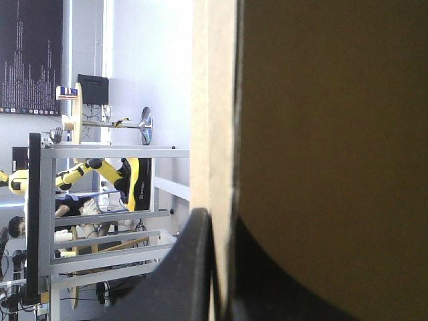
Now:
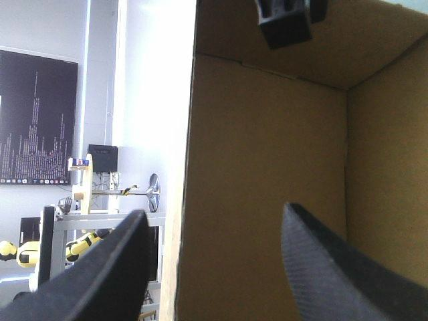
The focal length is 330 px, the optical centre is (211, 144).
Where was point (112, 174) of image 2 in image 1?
[103, 106]
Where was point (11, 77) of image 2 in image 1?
out of view
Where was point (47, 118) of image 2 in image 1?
[32, 44]
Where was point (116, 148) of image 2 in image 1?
[106, 79]
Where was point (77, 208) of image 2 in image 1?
[68, 139]
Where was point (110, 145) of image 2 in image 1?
[100, 76]
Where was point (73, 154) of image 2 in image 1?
[62, 84]
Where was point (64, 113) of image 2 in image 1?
[50, 39]
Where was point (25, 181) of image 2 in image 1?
[13, 110]
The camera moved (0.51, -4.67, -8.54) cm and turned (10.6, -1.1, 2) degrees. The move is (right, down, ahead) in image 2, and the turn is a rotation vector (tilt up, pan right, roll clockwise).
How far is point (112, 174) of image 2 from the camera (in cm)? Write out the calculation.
In image 1: (103, 106)
Lens distortion: small
With the camera's turn undone = (103, 106) rotated by (-10.6, 1.1, -2) degrees = (110, 171)
Disparity in y = 171 - 174 = -3 px, too small to triangulate
Depth ≈ 539.1 cm
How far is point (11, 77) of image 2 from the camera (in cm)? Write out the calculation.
In image 1: out of view, so can't triangulate
Depth ≈ 486.0 cm
